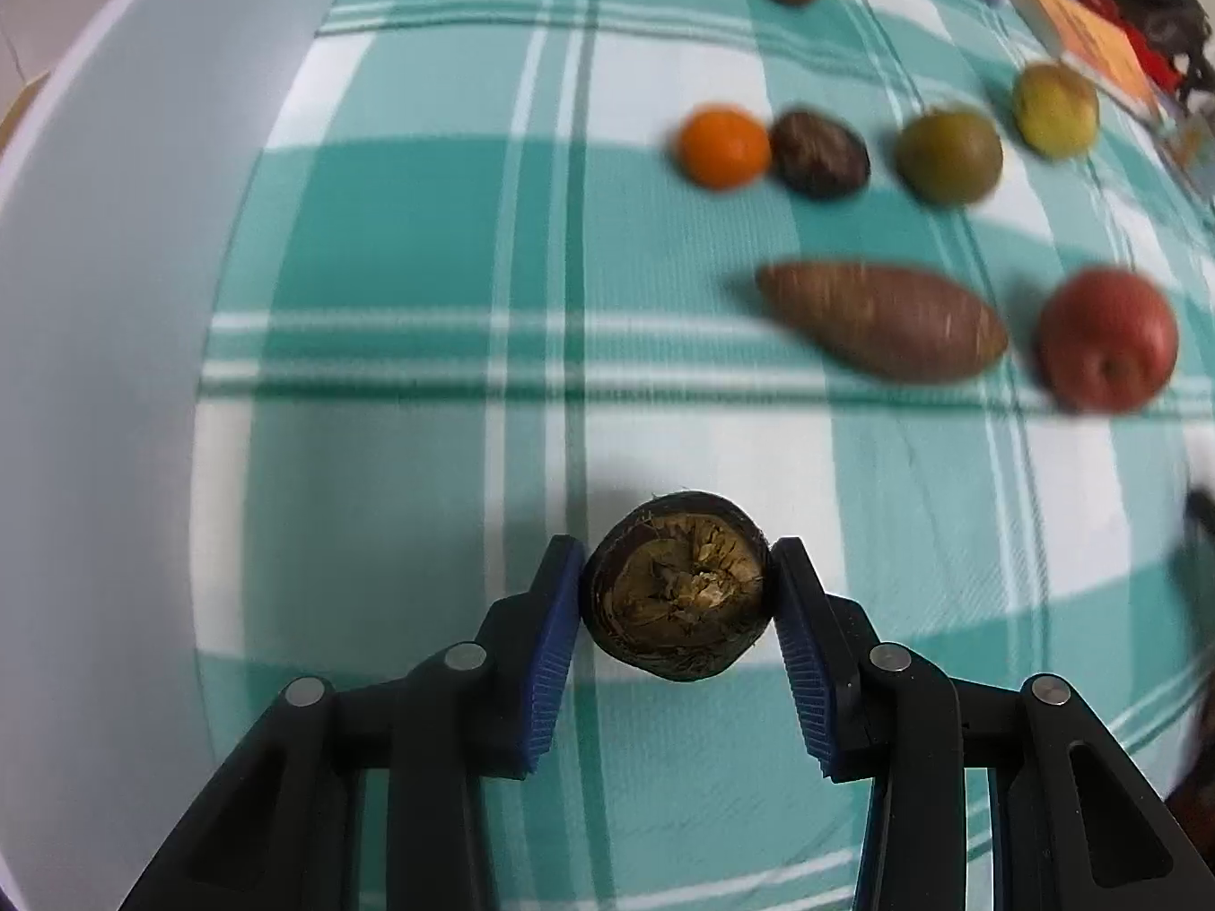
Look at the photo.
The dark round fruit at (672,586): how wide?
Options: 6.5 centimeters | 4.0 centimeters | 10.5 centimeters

4.0 centimeters

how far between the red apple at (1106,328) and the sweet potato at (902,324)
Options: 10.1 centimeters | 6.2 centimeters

10.1 centimeters

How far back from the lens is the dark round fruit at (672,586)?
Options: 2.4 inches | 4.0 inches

4.0 inches

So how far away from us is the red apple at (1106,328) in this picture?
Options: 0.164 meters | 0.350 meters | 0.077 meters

0.164 meters

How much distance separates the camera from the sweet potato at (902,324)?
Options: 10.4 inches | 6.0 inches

6.0 inches

